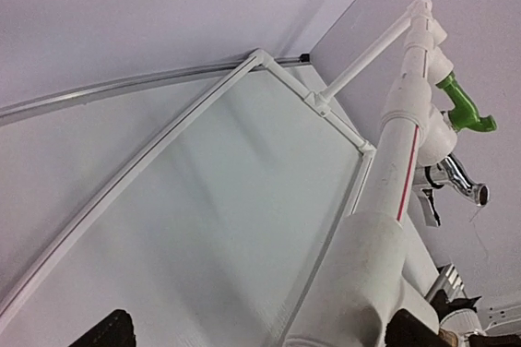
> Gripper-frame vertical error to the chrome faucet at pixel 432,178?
You'd move 2.3 centimetres down.
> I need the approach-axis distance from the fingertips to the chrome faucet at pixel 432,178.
I'd say 15.0 centimetres.
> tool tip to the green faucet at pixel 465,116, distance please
approx 34.8 centimetres
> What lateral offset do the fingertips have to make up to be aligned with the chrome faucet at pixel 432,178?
My estimate is 14.1 centimetres to the right.
